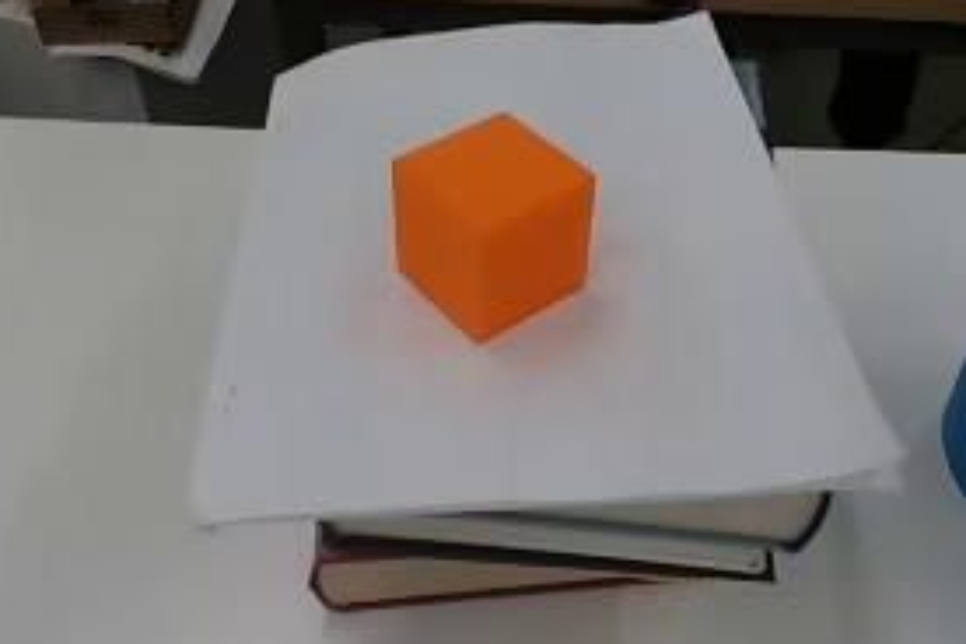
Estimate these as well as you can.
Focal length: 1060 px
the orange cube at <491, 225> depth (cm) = 34
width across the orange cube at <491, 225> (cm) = 8
